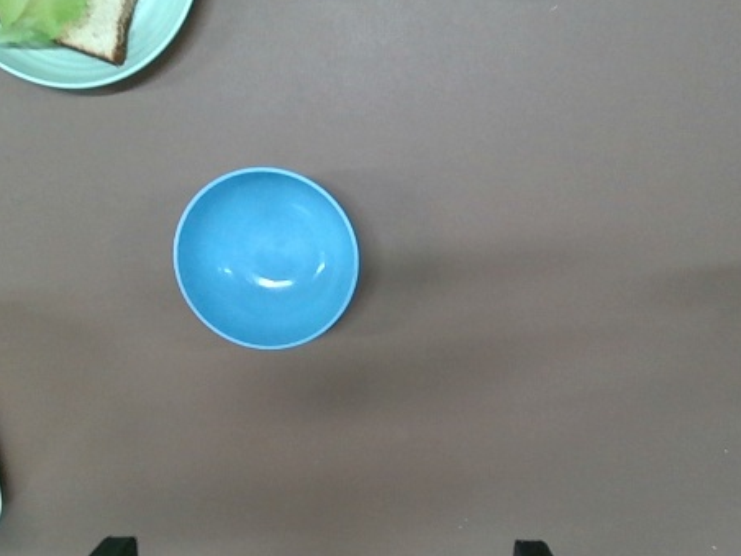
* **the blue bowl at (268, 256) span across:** 0.13 metres.
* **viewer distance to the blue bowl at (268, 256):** 0.50 metres.
